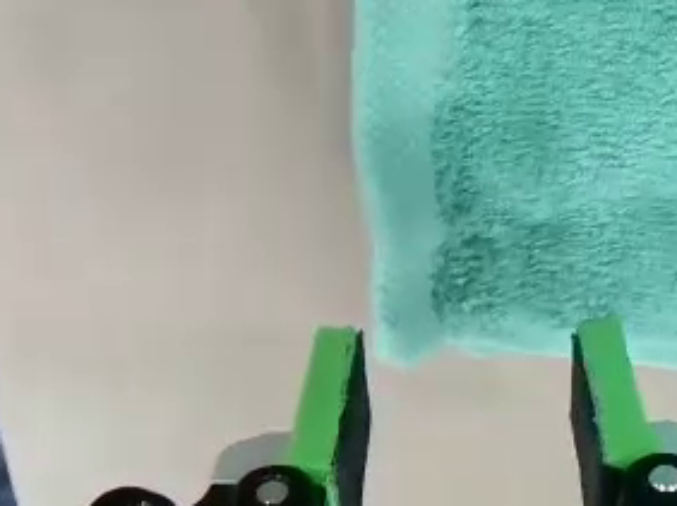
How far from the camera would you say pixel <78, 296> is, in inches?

Its depth is about 8.8 inches.

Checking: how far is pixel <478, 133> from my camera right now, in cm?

16.9 centimetres or so.

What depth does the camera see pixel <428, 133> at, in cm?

It's about 17.2 centimetres away.

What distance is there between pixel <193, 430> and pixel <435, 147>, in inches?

About 4.5 inches apart.

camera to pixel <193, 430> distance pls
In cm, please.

Its depth is about 23.9 centimetres.

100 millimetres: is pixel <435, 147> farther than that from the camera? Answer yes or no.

yes

